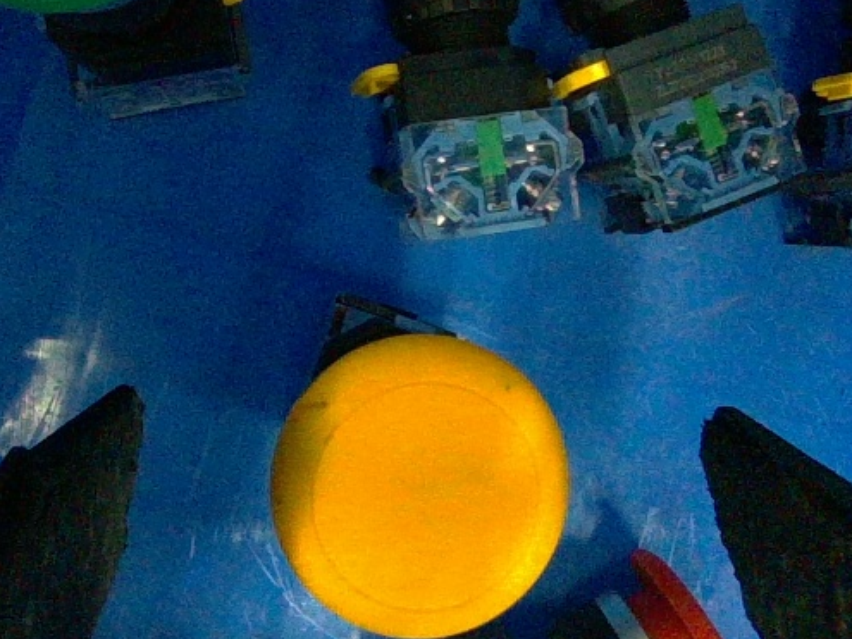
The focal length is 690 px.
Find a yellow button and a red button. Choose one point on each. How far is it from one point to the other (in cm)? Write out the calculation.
Yellow button: at (420, 486), depth ≈ 8.2 cm
Red button: at (648, 620), depth ≈ 13.9 cm
Difference across the image ≈ 7.0 cm
Depth difference = 13.9 - 8.2 = 5.7 cm
Distance = √(difference across the image² + depth difference²) = √(7.0² + 5.7²) = 9.0 cm
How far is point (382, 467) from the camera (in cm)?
8.2
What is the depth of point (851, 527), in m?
0.073
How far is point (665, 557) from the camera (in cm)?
16.0
